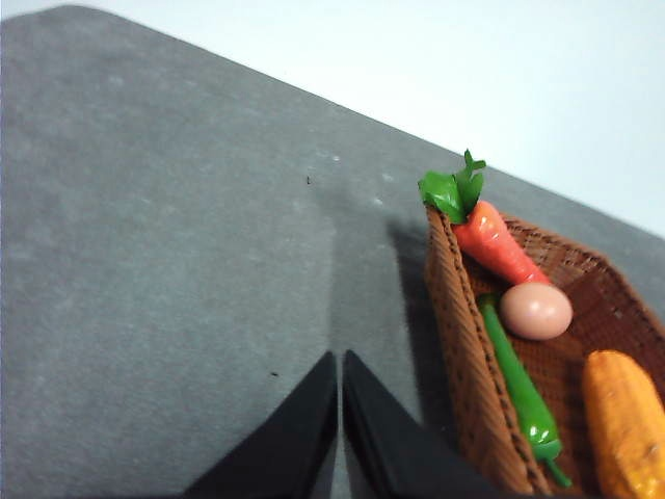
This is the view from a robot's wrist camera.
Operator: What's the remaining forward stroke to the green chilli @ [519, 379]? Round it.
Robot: 13 cm more.
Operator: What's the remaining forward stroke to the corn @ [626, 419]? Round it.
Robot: 12 cm more.
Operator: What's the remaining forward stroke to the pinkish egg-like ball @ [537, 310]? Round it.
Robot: 21 cm more.
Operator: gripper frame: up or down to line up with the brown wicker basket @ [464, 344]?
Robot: In the tool frame, the vertical direction toward the brown wicker basket @ [464, 344] is down.
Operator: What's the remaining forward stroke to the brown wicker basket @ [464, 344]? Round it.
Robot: 12 cm more.
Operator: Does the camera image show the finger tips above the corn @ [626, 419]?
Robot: Yes.
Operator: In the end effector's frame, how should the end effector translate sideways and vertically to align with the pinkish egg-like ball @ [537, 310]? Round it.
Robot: The sideways and vertical offset from the gripper's axis to the pinkish egg-like ball @ [537, 310] is 15 cm to the right and 10 cm down.
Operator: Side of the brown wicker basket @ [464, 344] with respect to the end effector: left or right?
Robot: right
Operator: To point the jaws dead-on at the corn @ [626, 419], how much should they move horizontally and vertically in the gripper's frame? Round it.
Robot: In the end effector's frame, pointing the fingers straight at the corn @ [626, 419] calls for a shift of 17 cm to the right and 12 cm down.
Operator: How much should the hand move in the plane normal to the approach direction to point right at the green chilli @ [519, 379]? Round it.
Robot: The sideways and vertical offset from the gripper's axis to the green chilli @ [519, 379] is 11 cm to the right and 10 cm down.
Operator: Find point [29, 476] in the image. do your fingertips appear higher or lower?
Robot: The fingertips are higher in the image.
